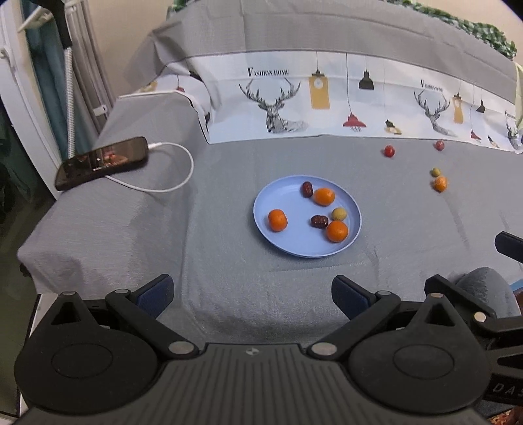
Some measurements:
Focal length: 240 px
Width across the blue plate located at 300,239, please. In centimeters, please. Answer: Around 19.5 cm
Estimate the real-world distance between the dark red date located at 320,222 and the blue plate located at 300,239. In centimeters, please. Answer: Around 4.8 cm
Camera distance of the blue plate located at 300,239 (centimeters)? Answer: Around 40.8 cm
